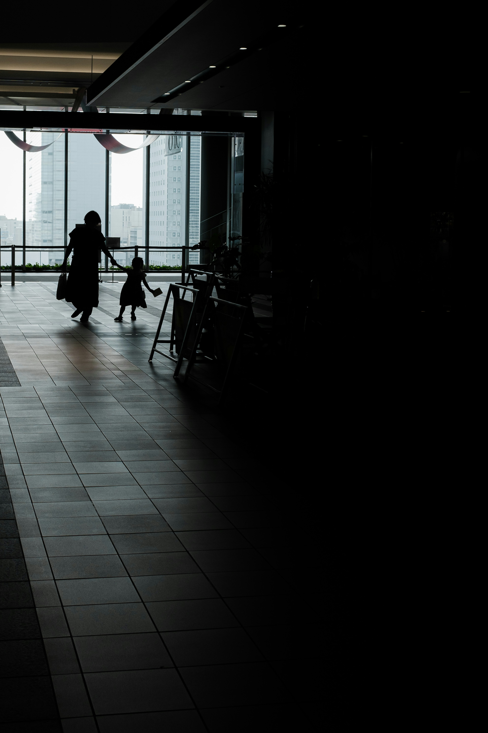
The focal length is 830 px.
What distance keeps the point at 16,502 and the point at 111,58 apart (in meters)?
14.1

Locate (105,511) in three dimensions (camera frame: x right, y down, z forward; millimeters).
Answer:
(-687, 716, 4109)

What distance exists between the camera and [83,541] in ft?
12.1

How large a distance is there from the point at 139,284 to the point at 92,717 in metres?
10.7

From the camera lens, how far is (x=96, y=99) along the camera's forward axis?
11648 mm

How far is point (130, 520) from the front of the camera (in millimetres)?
3992

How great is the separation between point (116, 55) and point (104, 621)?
1506 centimetres

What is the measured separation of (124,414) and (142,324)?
20.2ft

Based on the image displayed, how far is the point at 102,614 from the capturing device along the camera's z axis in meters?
2.99

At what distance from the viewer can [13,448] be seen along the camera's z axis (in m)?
5.23

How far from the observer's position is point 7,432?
566 centimetres

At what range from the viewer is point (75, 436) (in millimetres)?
5598

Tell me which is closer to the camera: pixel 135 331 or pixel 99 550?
pixel 99 550

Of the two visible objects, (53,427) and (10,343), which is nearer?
(53,427)

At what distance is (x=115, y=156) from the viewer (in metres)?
24.7

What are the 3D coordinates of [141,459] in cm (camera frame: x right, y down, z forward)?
(-62, 56, 507)

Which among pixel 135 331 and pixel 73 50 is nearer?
pixel 135 331

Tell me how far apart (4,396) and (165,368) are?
6.58ft

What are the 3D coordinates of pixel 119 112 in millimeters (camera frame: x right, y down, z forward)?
(-2139, -4366, 14305)

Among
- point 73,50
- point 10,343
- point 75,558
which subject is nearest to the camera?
point 75,558

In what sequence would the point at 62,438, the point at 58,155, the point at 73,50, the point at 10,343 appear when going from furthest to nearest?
the point at 58,155, the point at 73,50, the point at 10,343, the point at 62,438

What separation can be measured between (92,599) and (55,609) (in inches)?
6.0

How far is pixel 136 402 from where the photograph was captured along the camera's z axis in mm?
6762
